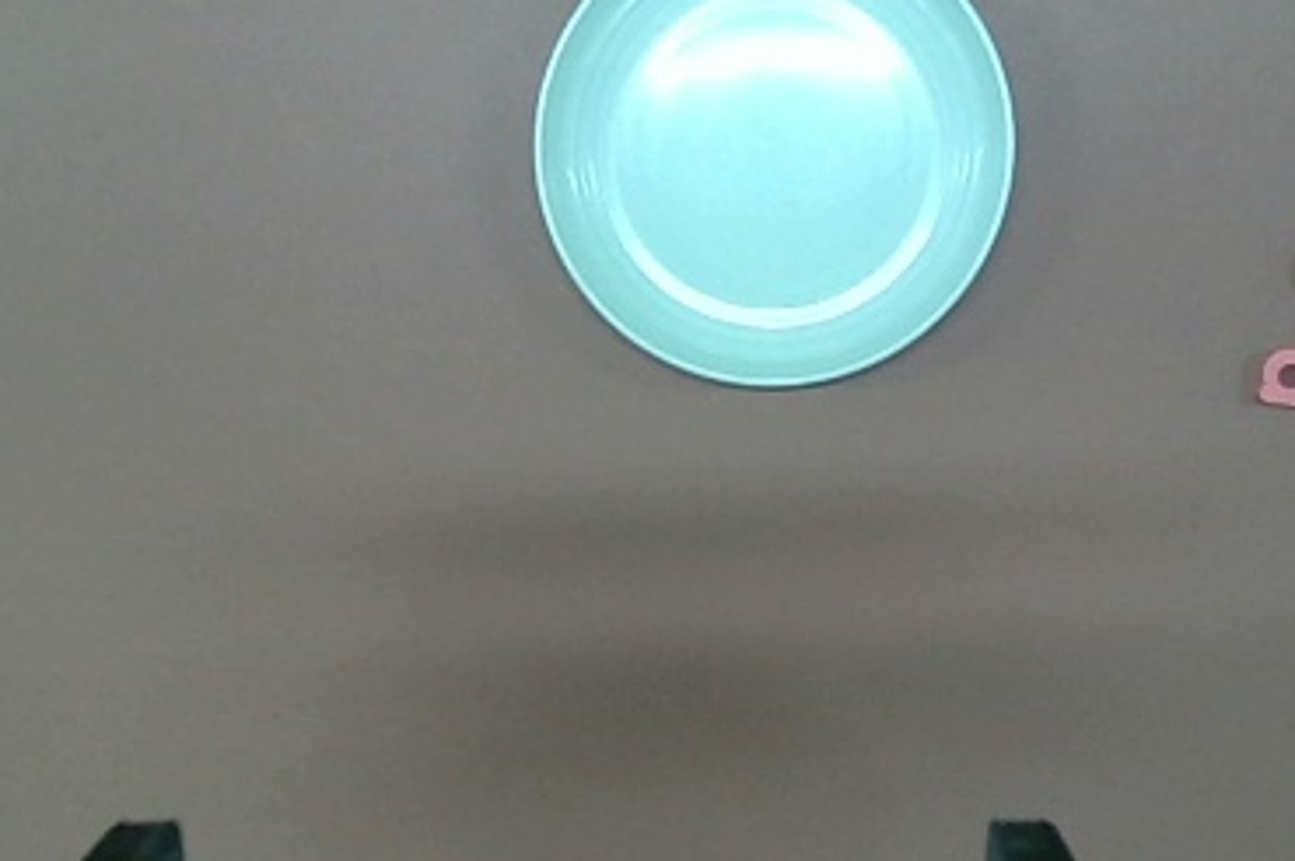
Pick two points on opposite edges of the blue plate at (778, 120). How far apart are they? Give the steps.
Physical size ~ 19.5 cm
Opposite edges: (537, 145), (1013, 145)
Apparent size = 1013 - 537 = 476 px
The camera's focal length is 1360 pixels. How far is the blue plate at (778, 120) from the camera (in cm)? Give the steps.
Distance = focal length * physical size / apparent size = 1360 * 19.5 / 476 = 55.7 cm
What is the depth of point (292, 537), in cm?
61.3
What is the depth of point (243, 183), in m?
0.60
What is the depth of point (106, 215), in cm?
60.0
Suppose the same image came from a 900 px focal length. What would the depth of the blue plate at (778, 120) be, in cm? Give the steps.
Distance = focal length * physical size / apparent size = 900 * 19.5 / 476 = 36.9 cm
